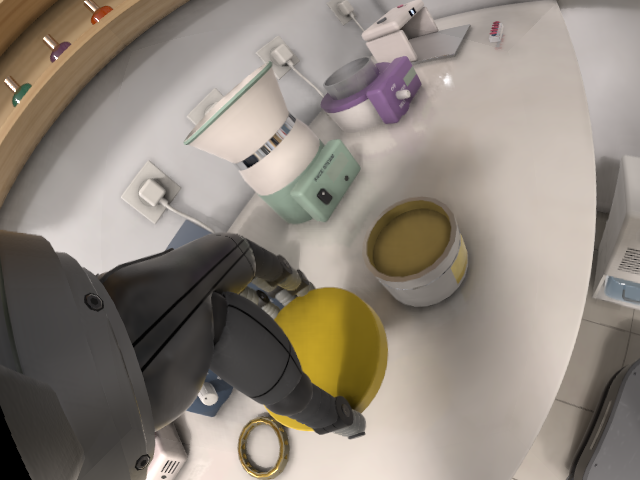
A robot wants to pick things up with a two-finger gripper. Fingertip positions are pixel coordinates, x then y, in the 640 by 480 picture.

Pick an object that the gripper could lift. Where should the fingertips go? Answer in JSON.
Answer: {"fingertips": [[379, 287], [464, 233]]}

